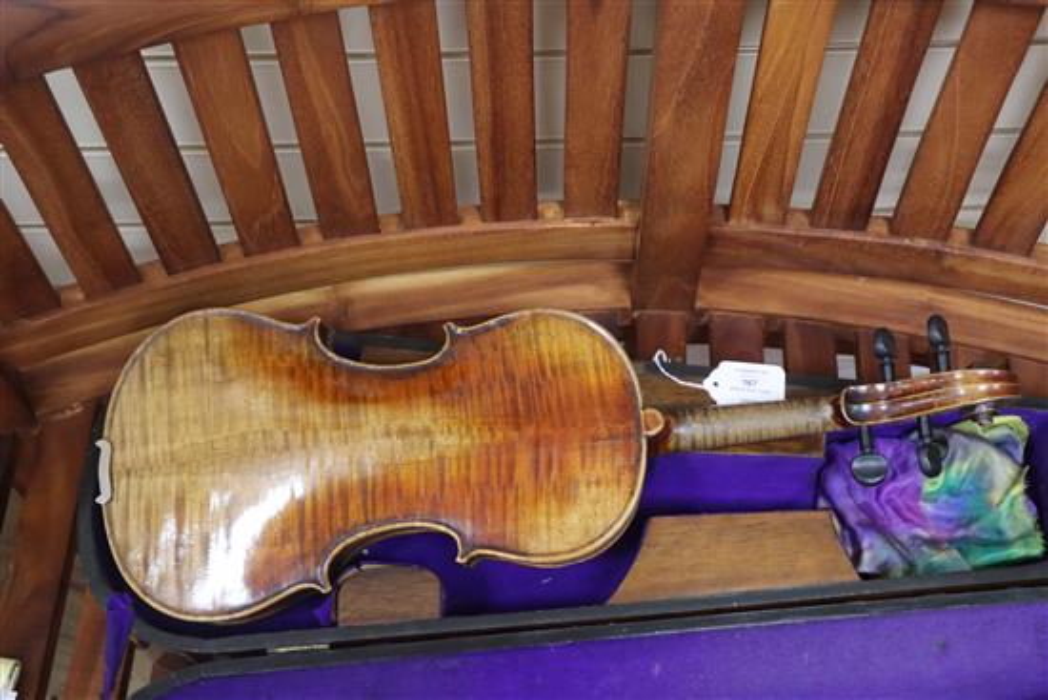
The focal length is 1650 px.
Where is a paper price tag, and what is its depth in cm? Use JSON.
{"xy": [745, 384], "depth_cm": 115.2}
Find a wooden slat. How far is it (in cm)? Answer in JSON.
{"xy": [326, 123], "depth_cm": 109.3}
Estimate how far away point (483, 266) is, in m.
1.22
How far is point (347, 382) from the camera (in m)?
1.09
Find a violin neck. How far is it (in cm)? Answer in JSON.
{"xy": [745, 424], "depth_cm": 109.3}
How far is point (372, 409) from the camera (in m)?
1.08
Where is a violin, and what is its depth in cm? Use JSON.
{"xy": [404, 447], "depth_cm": 107.2}
